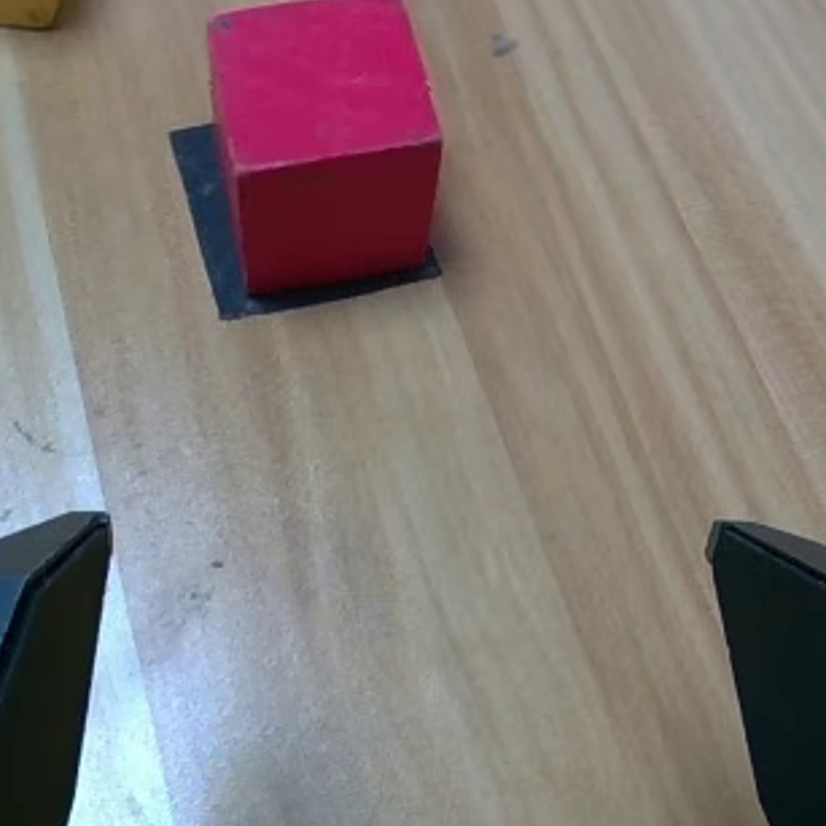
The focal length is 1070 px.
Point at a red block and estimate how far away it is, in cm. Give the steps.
Pixel: (321, 92)
Edges: (306, 1), (352, 277)
Size in the image = √((352 − 306)² + (277 − 1)²) = 280 px
Physical size ≈ 5.6 cm
Depth = focal length × physical size ÷ size in the image = 1070 × 5.6 ÷ 280 = 21.4 cm
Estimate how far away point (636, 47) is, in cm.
26.2
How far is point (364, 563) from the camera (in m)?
0.208
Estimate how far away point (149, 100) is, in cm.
25.5
